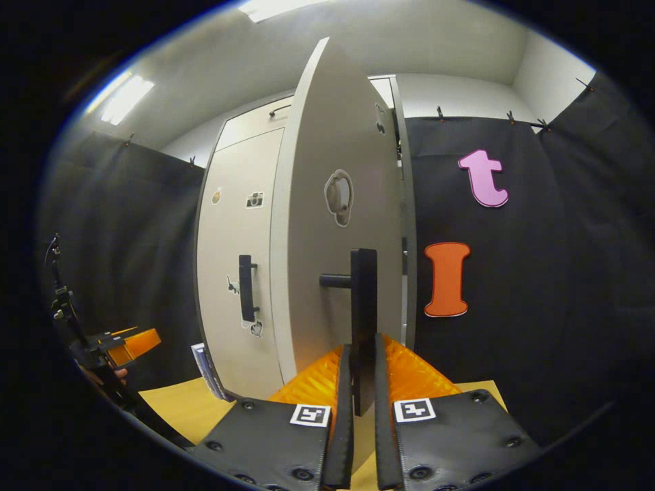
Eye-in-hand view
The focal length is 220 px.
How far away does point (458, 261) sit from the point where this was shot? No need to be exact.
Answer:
48 cm
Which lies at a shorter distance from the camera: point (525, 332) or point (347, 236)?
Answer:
point (347, 236)
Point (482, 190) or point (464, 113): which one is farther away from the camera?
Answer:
point (464, 113)
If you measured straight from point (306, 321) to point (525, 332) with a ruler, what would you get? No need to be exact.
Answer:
64 cm
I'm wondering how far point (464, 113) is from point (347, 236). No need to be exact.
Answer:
93 cm
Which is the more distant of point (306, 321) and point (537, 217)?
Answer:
point (537, 217)
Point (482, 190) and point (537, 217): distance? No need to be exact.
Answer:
19 cm
